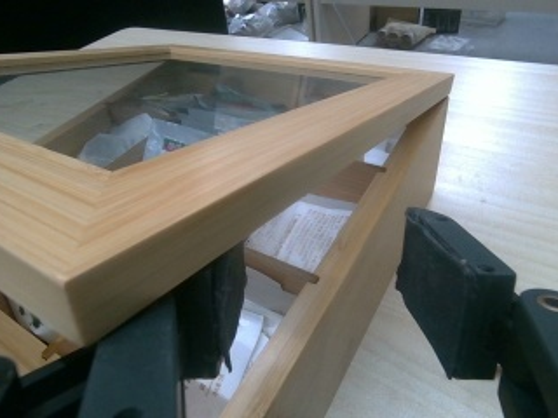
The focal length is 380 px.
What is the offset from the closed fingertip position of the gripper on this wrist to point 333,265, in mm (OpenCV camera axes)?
(9, 15, 31)

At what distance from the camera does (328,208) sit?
205mm

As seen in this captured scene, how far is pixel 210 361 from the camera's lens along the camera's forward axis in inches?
2.92

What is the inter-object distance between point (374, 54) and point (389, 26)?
5.580ft

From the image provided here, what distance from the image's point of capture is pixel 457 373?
0.075 metres

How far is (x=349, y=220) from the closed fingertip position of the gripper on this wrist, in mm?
49

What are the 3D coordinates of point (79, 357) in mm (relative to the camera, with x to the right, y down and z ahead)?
(-32, 24, 61)

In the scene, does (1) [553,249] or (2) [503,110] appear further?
(2) [503,110]

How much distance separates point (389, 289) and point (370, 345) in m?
0.036

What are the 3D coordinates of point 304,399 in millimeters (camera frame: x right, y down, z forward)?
(9, 69, 136)

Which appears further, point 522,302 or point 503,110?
point 503,110

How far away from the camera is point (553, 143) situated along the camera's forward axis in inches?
11.33

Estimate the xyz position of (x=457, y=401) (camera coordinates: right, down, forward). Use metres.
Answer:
(0.082, 0.088, 0.170)

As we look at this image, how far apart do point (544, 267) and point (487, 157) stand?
0.105 meters

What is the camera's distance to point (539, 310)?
0.205 ft

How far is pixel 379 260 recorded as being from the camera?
0.180 meters

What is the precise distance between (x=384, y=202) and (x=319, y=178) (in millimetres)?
74

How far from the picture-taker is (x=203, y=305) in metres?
0.072

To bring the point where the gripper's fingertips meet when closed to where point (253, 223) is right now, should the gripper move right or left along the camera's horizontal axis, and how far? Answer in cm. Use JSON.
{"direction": "left", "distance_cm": 1.7}

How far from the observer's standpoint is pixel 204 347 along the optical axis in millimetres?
74

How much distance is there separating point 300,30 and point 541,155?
2.006 metres

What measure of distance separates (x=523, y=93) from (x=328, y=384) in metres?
0.331

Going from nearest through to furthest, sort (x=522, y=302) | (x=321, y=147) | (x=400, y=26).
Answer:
(x=522, y=302) → (x=321, y=147) → (x=400, y=26)

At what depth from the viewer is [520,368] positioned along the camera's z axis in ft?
0.214

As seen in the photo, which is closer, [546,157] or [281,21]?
[546,157]

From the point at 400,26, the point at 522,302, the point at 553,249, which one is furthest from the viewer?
the point at 400,26

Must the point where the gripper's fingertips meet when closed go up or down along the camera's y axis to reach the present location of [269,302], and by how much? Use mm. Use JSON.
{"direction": "down", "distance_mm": 34}
